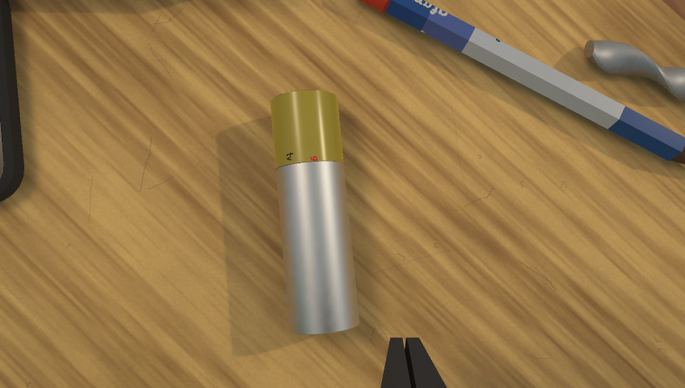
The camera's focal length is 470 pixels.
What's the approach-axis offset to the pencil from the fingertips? 0.077 m
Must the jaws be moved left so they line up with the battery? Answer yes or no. Yes
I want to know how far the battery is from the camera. 0.132 m
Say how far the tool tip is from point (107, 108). 0.121 m
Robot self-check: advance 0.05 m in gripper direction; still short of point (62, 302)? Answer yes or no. No
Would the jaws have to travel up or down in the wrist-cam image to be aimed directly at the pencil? Up
